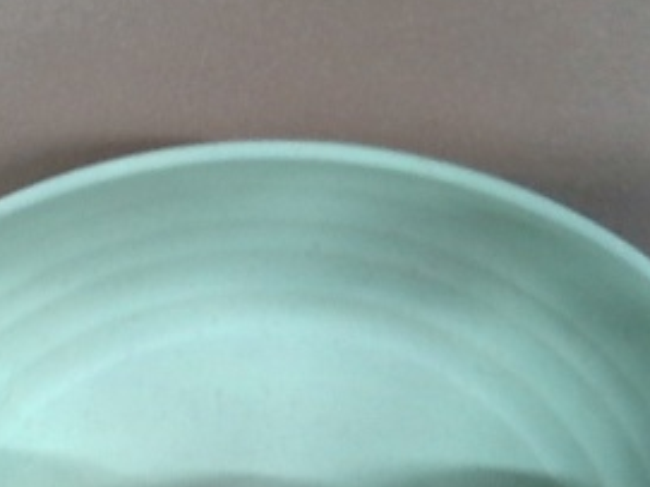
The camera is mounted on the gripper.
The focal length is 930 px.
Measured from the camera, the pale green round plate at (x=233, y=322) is 18 cm away.
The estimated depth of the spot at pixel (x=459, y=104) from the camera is 19 cm.
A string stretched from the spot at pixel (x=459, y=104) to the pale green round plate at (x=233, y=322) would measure 6 cm.
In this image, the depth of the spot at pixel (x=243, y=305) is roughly 18 cm.
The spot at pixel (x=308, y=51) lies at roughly 18 cm from the camera.
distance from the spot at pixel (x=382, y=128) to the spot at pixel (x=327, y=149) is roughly 3 cm
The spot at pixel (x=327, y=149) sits 16 cm from the camera.
